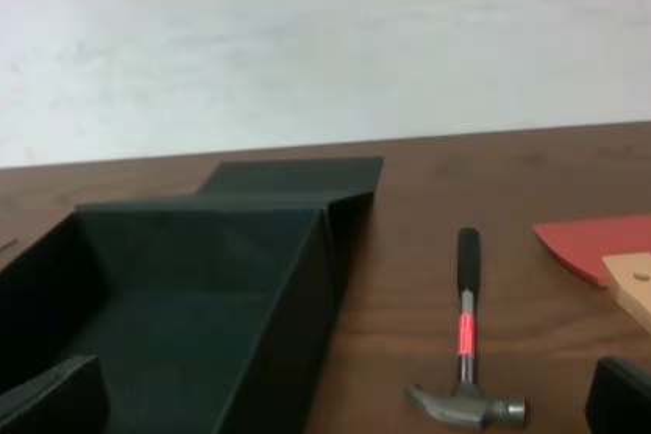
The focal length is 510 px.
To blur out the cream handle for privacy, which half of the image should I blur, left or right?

Right

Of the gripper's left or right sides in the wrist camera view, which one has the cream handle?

Right

